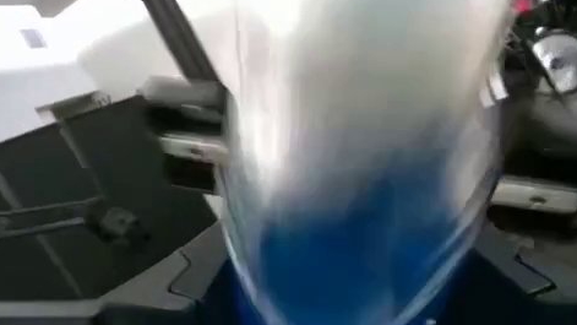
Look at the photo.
Question: Which sits in front relative to the camera, the spot at (132,64) or the spot at (146,212)?
Answer: The spot at (146,212)

Question: Could you figure out which of the spot at (26,45) and the spot at (125,134) is farther away?
Answer: The spot at (26,45)

Question: The spot at (31,269) vs the spot at (515,294): how much deeper into the scene is the first?
Answer: 2.11 metres

Question: depth from camera for the spot at (212,14)
Answer: 4.04 metres

Question: Taking depth into account, what's the distance between the spot at (515,294) and the spot at (212,14)?
Answer: 4.34 metres

